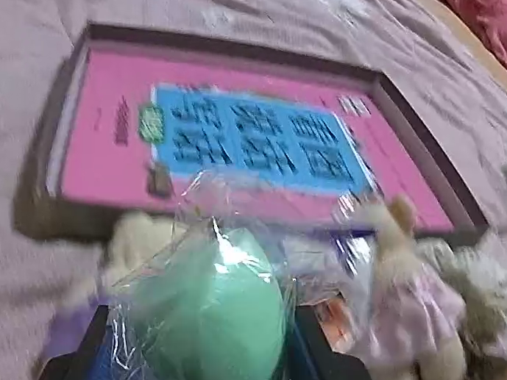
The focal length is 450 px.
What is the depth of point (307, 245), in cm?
20.6
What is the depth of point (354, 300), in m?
0.20
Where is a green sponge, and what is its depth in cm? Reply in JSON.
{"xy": [205, 322], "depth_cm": 10.3}
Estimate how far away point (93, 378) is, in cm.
8.7
